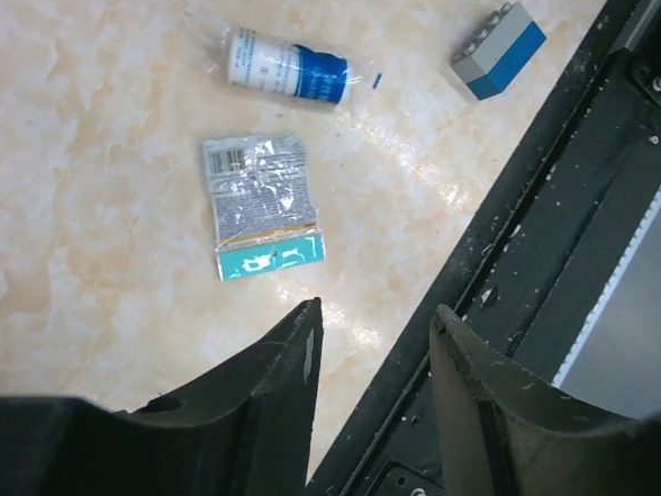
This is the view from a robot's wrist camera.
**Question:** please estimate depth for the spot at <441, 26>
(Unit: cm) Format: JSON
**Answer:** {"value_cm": 38.8}

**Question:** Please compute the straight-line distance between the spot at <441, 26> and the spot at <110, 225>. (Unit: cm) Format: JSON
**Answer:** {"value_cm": 29.2}

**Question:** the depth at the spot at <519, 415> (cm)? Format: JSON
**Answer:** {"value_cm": 6.6}

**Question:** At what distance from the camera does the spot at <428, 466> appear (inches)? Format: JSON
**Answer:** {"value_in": 16.1}

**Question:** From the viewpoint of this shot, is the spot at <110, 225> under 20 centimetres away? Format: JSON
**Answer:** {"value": false}

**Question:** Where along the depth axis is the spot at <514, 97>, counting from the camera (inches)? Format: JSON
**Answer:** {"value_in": 16.1}

